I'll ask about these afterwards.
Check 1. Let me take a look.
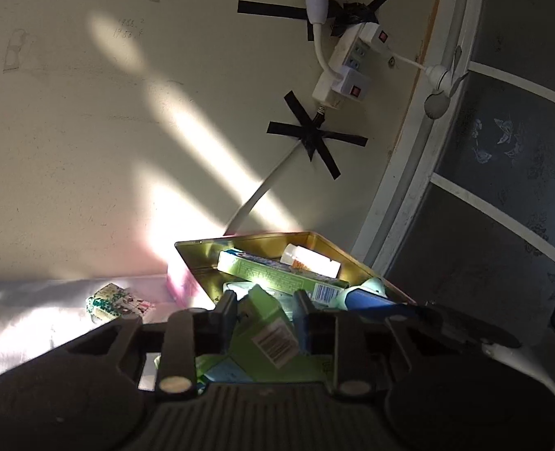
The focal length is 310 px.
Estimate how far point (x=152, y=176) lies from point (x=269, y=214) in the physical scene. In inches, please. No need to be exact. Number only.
9

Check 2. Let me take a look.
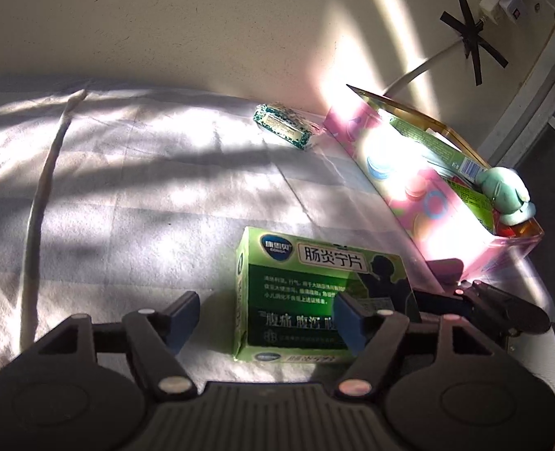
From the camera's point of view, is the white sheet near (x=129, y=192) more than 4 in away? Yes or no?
Yes.

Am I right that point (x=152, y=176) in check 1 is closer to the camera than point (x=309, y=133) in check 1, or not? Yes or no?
Yes.

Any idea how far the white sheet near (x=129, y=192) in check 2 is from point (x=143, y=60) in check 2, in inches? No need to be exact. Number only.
9

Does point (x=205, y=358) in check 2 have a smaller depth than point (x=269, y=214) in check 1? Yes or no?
Yes.

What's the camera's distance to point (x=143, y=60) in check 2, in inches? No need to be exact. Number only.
13

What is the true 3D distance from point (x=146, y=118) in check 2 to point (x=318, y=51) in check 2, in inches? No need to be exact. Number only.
10

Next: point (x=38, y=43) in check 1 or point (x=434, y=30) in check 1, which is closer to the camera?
point (x=38, y=43) in check 1

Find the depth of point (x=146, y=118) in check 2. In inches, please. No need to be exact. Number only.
11

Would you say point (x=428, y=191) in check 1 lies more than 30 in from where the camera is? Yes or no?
No.

